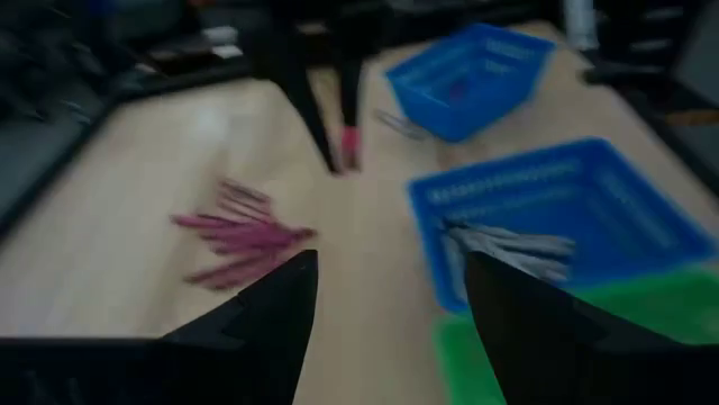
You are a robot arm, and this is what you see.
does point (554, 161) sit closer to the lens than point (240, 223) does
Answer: yes
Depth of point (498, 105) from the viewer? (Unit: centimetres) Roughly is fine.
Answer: 38 cm
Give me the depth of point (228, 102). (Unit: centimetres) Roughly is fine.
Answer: 56 cm
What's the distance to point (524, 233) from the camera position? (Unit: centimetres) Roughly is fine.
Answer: 29 cm
